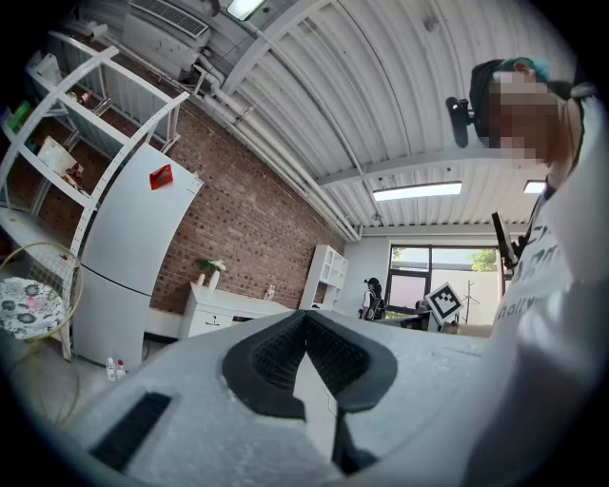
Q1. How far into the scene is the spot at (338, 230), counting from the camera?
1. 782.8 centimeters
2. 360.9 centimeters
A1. 2. 360.9 centimeters

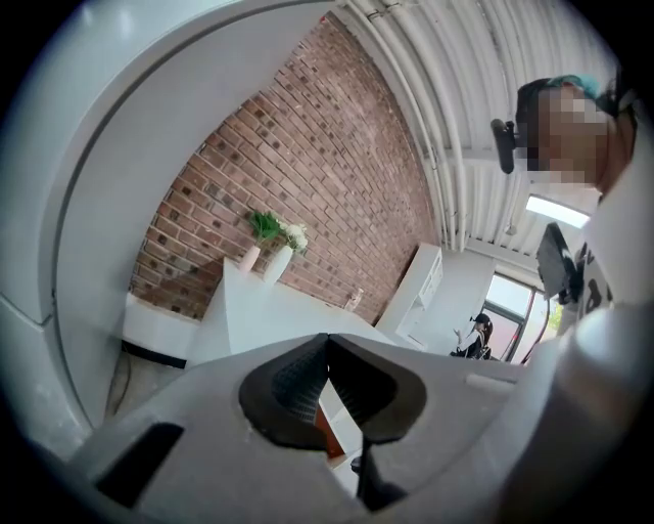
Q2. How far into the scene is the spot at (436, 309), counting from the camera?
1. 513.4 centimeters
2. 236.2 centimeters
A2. 2. 236.2 centimeters

